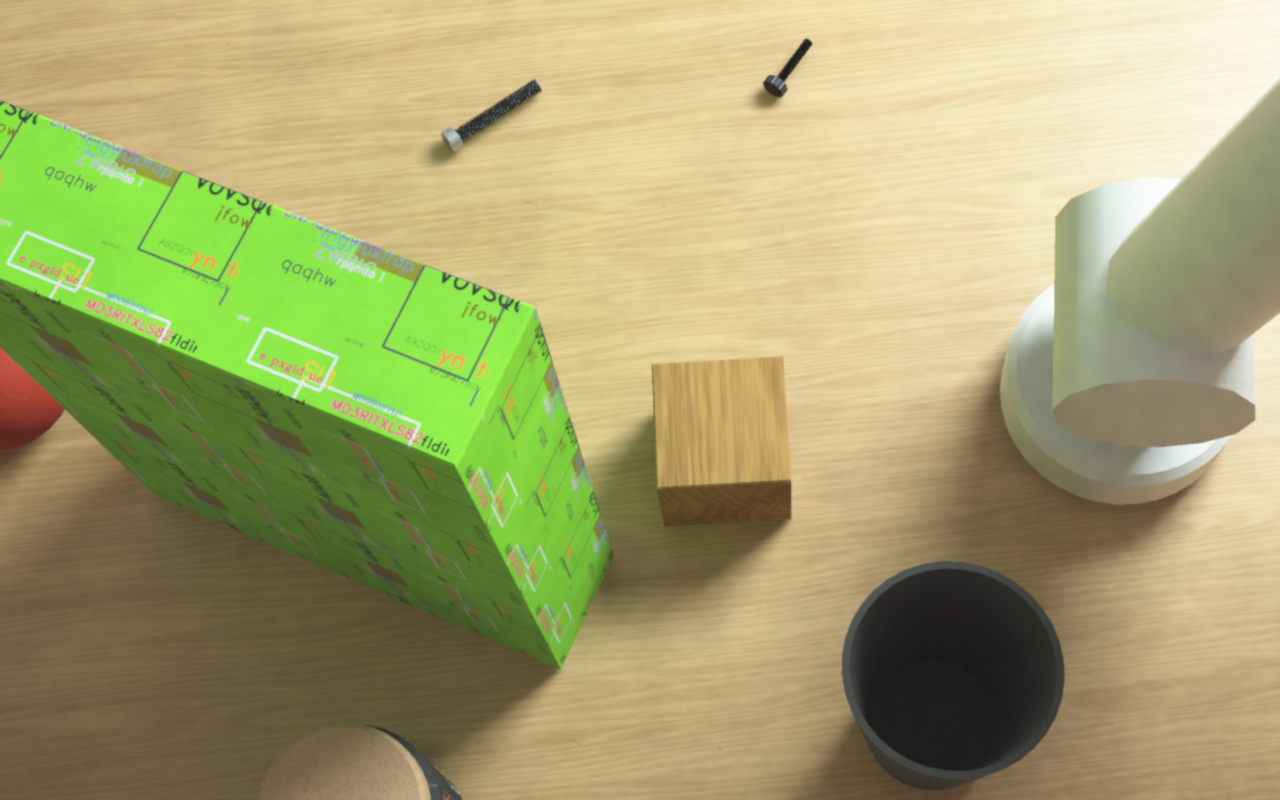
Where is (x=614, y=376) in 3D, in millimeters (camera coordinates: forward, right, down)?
(890, -12, -11)

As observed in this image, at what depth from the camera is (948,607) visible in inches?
30.35

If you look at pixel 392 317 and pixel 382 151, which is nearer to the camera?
pixel 392 317

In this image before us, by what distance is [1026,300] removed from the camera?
889 millimetres

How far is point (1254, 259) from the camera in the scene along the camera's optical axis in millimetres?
658

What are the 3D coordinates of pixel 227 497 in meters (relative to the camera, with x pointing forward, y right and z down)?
(0.803, -0.174, 0.041)

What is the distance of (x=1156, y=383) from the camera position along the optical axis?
2.401ft

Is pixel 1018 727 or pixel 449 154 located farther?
pixel 449 154

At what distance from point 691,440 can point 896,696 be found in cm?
14.3

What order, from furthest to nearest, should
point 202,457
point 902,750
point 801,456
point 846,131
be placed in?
point 846,131 > point 801,456 > point 902,750 > point 202,457

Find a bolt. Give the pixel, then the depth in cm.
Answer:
[778, 81], 92.5 cm

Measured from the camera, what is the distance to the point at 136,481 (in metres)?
0.89

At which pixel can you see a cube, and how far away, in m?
[721,441], 0.815 m

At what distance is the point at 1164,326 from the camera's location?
0.72m

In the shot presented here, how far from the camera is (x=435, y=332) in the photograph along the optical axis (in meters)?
0.59

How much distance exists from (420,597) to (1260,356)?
397 millimetres

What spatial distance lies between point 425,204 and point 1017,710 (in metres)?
0.37

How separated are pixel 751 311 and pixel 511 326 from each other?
1.058ft

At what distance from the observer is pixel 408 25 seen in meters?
0.96
